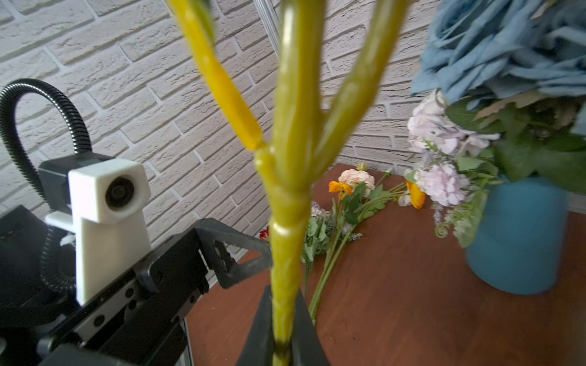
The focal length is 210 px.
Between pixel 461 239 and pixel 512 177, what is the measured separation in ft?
0.250

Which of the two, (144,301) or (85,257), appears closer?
(85,257)

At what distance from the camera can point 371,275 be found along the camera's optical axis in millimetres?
438

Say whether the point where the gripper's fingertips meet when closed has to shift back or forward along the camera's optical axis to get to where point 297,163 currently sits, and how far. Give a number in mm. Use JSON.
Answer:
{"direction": "back", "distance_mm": 50}

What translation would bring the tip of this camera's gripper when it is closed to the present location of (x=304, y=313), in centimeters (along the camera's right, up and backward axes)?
(1.0, 0.5, 2.0)

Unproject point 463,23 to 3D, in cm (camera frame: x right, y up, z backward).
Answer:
(11.6, 9.1, -13.0)

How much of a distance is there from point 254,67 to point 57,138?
1.718ft

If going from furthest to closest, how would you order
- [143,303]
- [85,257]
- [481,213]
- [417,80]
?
[481,213], [417,80], [143,303], [85,257]

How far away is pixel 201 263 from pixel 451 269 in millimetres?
440

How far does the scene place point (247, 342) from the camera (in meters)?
0.063

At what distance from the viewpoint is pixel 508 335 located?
291 mm

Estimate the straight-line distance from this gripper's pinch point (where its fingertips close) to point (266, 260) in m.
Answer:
0.078

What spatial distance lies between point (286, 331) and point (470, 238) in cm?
27.1

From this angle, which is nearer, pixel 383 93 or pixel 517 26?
pixel 517 26

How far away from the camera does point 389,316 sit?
1.219 ft

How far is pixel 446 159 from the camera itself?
0.219m

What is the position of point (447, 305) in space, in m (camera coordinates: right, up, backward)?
(0.281, -0.200, -0.345)

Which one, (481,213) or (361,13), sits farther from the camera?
(361,13)

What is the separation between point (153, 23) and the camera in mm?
503

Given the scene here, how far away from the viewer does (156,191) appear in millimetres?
578

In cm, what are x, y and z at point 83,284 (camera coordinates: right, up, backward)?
(-12.0, -6.1, -12.6)

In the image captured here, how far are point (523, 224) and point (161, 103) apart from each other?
71.5cm

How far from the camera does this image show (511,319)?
301 millimetres

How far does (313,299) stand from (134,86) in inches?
24.71

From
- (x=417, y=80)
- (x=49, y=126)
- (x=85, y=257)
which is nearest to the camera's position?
(x=85, y=257)

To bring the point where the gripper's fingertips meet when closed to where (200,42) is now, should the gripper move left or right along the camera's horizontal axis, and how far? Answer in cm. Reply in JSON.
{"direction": "left", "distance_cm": 1.6}

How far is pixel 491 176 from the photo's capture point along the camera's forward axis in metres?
0.207
